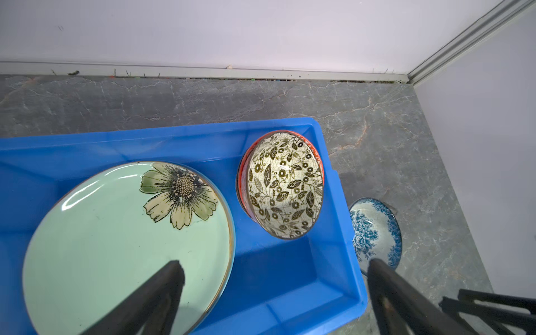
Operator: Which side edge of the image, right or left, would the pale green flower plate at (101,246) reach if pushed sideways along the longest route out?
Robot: right
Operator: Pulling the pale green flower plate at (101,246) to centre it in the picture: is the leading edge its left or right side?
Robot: right
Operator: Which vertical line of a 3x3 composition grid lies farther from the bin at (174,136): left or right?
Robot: right
